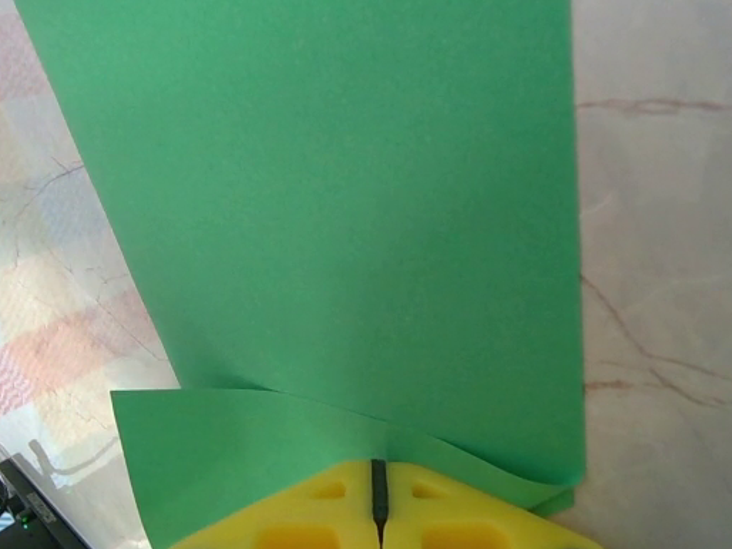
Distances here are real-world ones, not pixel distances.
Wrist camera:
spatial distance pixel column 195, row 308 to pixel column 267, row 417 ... 2.7 cm.
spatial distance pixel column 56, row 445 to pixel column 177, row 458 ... 22.7 cm.
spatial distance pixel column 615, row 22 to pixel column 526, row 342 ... 3.4 cm.
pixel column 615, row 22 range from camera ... 4.5 cm.
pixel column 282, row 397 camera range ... 10.6 cm.
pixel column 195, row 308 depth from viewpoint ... 11.7 cm.
